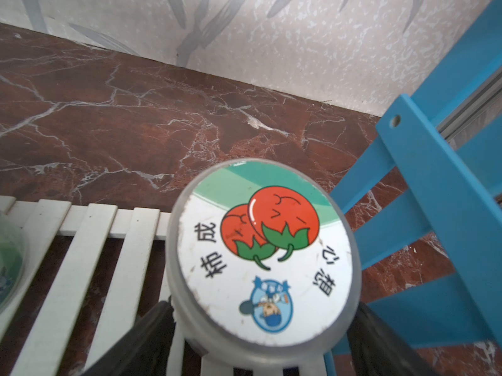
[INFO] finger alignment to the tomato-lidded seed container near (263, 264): 0.1 centimetres right, 2.8 centimetres up
